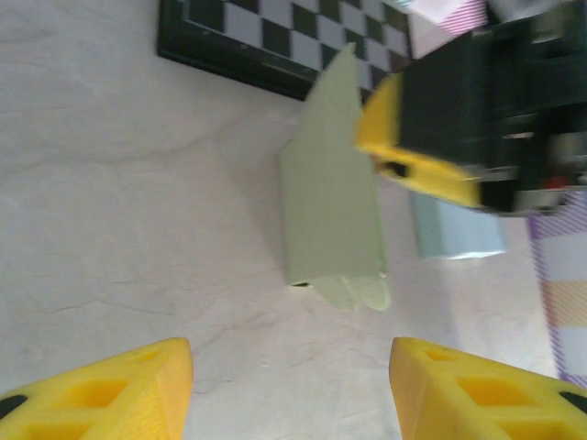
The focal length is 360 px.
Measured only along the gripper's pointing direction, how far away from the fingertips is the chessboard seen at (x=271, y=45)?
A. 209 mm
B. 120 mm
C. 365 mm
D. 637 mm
C

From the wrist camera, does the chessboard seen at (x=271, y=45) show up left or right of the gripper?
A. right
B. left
B

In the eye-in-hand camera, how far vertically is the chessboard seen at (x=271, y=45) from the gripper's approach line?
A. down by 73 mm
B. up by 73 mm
B

